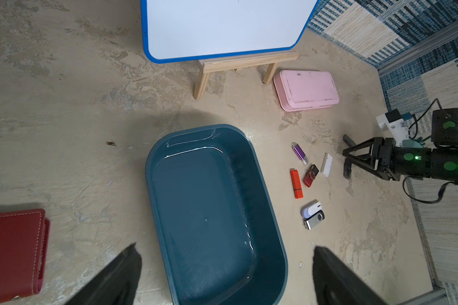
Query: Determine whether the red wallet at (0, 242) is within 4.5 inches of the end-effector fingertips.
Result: No
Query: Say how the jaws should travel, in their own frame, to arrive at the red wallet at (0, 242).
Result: Left 8.9 inches, down 3.1 inches, forward 2.8 inches
